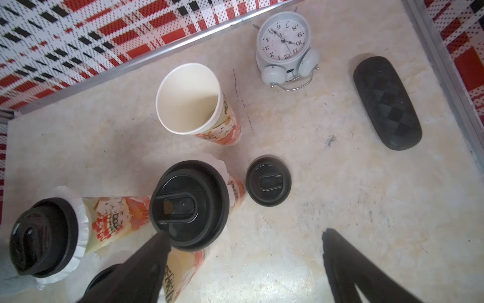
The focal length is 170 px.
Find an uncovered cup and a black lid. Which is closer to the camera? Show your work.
Uncovered cup: pixel (180, 90), depth ≈ 23.7 cm
Black lid: pixel (268, 178), depth ≈ 33.0 cm
Comparison: 23.7 < 33.0
Closer to the camera: uncovered cup
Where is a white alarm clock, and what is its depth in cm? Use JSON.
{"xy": [286, 58], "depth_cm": 32.6}
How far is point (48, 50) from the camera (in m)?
0.431
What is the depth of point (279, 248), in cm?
32.2
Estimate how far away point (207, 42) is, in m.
0.428
